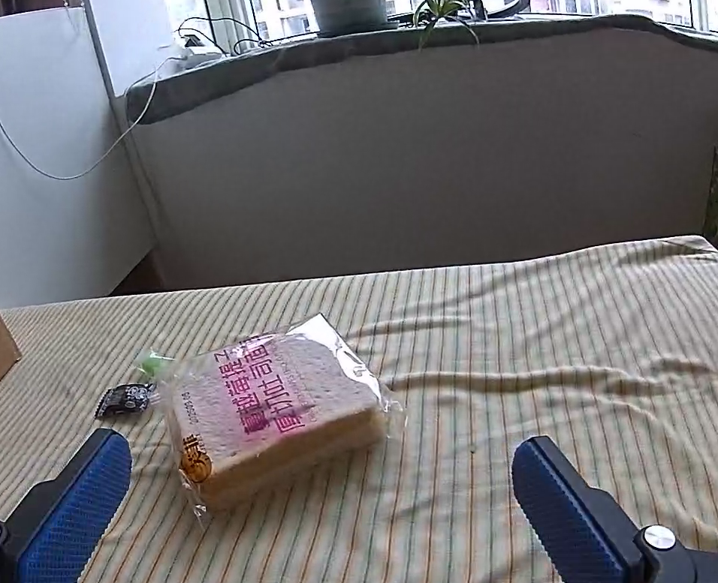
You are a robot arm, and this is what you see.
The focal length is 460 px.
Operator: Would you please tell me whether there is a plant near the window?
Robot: Yes, there is a plant with long green leaves by the window.
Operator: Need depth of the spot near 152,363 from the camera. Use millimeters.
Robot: 310 mm.
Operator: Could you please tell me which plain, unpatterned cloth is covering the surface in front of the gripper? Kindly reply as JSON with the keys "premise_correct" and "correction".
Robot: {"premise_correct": false, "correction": "The cloth is not plain; it has a striped pattern."}
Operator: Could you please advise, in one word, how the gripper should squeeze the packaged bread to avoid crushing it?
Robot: Gently
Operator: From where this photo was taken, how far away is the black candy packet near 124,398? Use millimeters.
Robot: 278 mm.
